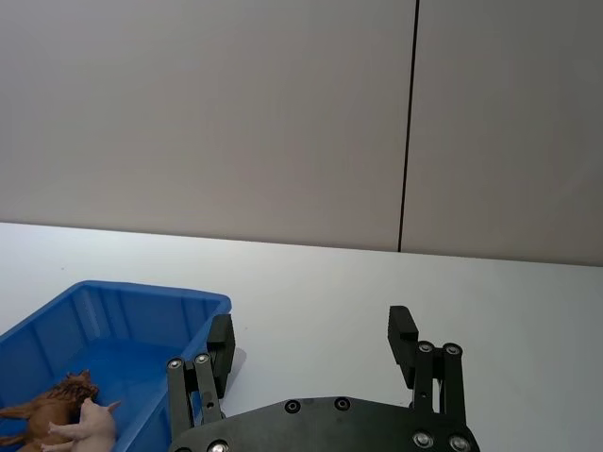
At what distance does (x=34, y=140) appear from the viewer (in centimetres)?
67.0

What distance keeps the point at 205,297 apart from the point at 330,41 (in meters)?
0.367

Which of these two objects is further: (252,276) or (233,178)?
(233,178)

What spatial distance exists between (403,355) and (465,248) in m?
0.457

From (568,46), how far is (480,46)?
3.72 inches

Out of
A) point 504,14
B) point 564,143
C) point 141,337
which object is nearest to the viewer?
point 141,337

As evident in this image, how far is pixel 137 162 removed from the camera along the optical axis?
639 millimetres

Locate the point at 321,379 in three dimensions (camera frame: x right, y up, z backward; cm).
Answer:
(1.9, -14.8, -35.7)

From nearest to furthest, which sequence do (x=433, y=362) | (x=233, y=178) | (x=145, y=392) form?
(x=433, y=362), (x=145, y=392), (x=233, y=178)

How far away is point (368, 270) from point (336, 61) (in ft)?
0.964

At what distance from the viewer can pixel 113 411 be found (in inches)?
12.85

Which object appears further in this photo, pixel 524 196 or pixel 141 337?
pixel 524 196

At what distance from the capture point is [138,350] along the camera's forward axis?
395 mm

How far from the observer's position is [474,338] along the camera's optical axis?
1.315 feet

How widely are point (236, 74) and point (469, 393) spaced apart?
493 millimetres

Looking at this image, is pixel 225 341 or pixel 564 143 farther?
pixel 564 143

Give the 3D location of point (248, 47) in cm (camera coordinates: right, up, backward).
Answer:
(-7.5, 25.2, -52.1)

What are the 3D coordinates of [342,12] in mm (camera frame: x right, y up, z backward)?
(52, 275, -476)

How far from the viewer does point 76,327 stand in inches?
15.16

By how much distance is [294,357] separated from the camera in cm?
38.5

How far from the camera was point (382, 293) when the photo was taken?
1.586ft

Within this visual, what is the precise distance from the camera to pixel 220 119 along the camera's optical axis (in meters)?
0.574

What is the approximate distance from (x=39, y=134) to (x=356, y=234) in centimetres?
59.2
